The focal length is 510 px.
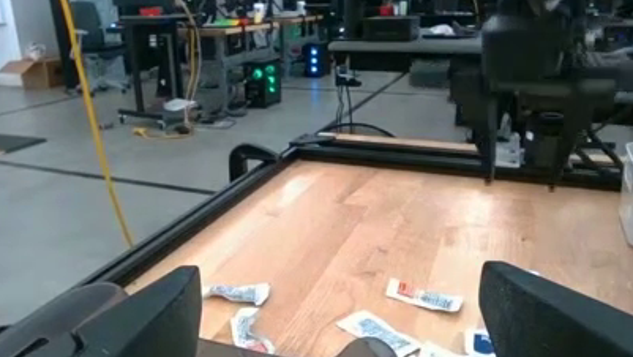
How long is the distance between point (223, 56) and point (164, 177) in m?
1.76

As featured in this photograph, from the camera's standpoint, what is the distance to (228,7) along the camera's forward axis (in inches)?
179.17

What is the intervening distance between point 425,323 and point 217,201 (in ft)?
0.99

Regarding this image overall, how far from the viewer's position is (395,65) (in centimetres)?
119.6

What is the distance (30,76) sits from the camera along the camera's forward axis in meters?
5.43

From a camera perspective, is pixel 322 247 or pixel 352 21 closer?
pixel 322 247

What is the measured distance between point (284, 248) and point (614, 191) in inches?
17.42

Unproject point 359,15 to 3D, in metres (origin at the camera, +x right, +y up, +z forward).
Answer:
(0.095, 0.374, 1.187)

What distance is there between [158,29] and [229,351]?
452.9cm

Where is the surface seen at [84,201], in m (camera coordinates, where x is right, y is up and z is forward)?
(-1.338, -0.132, 2.867)

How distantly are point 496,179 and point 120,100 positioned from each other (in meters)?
4.99

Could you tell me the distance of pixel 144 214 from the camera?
8.861 feet

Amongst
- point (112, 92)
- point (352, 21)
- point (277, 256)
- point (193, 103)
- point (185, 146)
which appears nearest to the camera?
point (277, 256)

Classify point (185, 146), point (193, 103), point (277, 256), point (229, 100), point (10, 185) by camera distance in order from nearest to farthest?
point (277, 256) < point (10, 185) < point (185, 146) < point (193, 103) < point (229, 100)

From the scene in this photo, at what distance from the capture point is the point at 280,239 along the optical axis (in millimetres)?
545

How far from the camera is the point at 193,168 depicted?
133.16 inches

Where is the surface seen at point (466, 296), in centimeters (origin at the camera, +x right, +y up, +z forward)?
(12.7, -10.1, 44.1)

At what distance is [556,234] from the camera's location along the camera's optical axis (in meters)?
0.56

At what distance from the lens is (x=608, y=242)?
1.769ft

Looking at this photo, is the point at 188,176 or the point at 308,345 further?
the point at 188,176

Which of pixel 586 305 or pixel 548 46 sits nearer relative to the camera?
pixel 586 305

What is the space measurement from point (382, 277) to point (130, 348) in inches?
16.31

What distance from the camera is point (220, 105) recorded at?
4718mm
